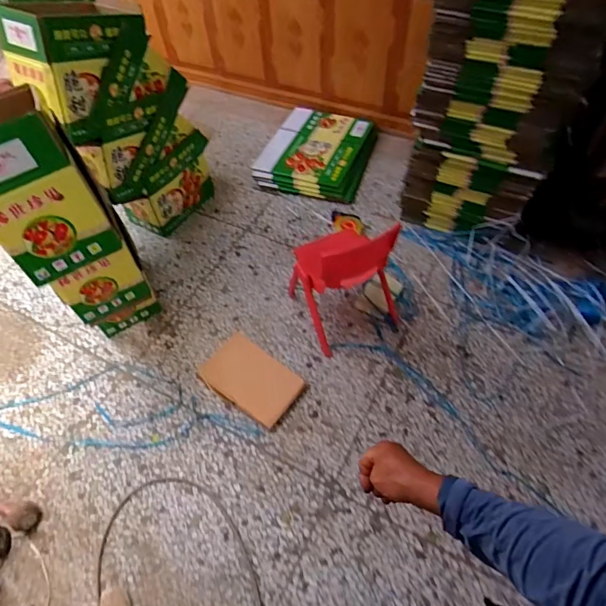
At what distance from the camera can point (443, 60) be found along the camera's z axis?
4.860 ft

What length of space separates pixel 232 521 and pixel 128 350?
0.74 metres

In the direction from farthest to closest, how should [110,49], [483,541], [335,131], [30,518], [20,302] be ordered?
[335,131] > [20,302] > [110,49] > [30,518] > [483,541]

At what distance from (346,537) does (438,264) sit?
44.31 inches

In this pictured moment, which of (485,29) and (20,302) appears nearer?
(485,29)

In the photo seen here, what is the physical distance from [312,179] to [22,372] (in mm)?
1489

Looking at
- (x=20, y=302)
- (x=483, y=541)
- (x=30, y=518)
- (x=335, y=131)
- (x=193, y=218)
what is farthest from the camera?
(x=335, y=131)

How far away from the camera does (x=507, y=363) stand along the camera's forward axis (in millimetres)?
1468

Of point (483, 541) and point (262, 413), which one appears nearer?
point (483, 541)

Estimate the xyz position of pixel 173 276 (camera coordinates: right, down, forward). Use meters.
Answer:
(-0.550, -0.114, 1.779)

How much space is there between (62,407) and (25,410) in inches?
4.80

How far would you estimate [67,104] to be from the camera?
133.1 centimetres

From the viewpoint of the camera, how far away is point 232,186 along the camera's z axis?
2.13 metres

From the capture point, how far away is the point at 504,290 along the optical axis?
1.73 metres

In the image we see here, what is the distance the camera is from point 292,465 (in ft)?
4.36

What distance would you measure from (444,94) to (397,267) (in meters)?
0.68

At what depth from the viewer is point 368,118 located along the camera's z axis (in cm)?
239.1

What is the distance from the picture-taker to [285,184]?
6.917 ft

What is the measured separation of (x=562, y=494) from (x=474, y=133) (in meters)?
1.28

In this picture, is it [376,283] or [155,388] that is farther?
[376,283]

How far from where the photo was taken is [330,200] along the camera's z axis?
2056 mm

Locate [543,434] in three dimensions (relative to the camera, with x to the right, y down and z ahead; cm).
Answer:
(76.3, 41.6, 132.5)

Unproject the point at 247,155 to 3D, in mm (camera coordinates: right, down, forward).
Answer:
(-301, -796, 2262)
